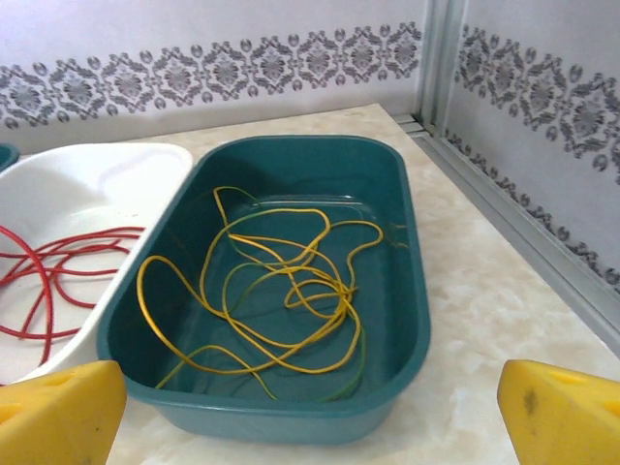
> For a two-finger grasp, how wide is the teal bin seen at (347, 176)? No need to be exact.
0.16 m.
> Depth of the white tray seen at (76, 189) from the viewer? No need to be exact.
0.36 m.
> how far away is the teal bin seen at (347, 176) from the camera in this shot
No need to be exact.
0.34 m.
